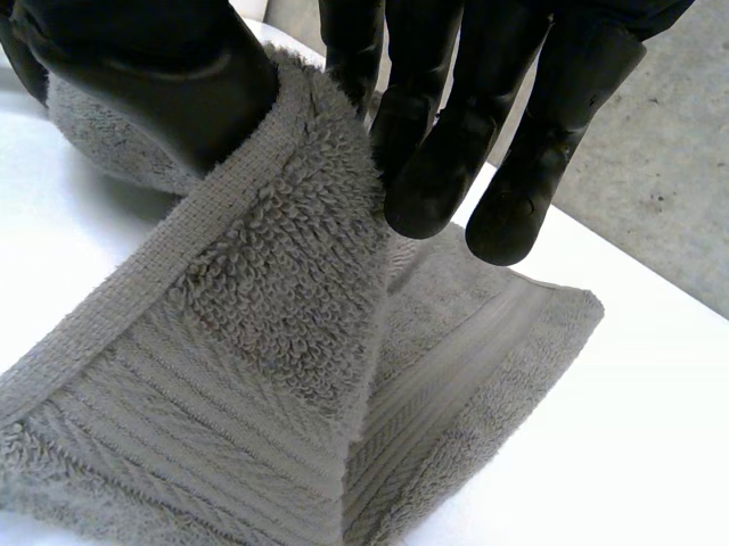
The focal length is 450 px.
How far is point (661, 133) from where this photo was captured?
0.533 meters

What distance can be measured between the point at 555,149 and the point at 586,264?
1.477 ft

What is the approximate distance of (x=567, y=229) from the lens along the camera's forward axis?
579 millimetres

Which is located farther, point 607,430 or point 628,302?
point 628,302

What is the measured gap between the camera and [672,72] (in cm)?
51.3

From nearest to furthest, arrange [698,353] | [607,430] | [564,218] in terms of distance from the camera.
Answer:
[607,430]
[698,353]
[564,218]

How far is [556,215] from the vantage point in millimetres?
603

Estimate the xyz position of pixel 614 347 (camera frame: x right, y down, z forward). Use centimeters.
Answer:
(23.2, 7.2, 40.7)

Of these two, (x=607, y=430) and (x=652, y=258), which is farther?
(x=652, y=258)

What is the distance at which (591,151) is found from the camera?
58.5 centimetres

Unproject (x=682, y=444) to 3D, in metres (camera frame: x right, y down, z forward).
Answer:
(0.253, 0.138, 0.349)

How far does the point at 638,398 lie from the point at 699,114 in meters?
0.352

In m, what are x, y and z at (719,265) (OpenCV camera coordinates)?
(0.424, -0.004, 0.525)

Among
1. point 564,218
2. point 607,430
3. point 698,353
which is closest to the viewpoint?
point 607,430

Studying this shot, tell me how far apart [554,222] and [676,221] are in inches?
5.48

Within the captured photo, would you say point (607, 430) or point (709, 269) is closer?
point (607, 430)

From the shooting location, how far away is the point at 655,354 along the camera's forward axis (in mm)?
423

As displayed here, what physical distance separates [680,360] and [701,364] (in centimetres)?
2.6

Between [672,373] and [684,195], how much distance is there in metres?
0.243

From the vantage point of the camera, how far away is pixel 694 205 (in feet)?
1.733

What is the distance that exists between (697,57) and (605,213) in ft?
0.640

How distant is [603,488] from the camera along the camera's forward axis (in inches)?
11.63

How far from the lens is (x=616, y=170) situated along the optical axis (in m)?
0.571
